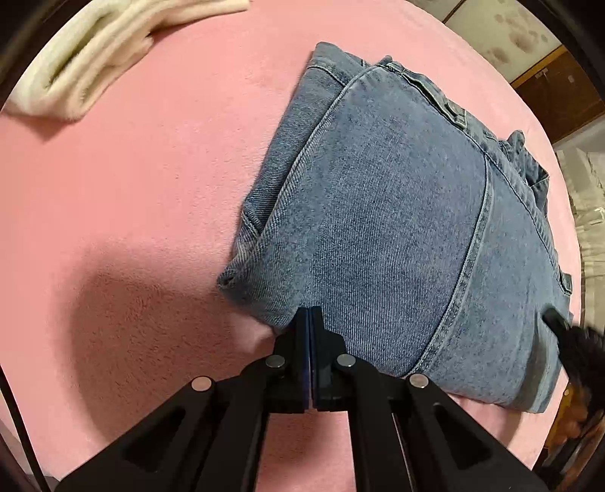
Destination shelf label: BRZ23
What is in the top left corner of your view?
It is a folded cream-coloured piece of soft fabric.
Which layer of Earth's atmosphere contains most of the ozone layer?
Most of the ozone layer is in the stratosphere.
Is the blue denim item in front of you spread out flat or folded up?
Folded up
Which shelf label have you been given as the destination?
The destination shelf label is BRZ23.
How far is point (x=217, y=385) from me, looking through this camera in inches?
Its depth is about 2.6 in.
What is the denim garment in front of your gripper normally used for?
Wearing on the legs
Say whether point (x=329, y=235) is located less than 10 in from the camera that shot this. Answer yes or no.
Yes
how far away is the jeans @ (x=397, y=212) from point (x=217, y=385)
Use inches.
I get 5.4 in.
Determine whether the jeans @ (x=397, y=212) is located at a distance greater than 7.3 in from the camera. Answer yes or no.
No
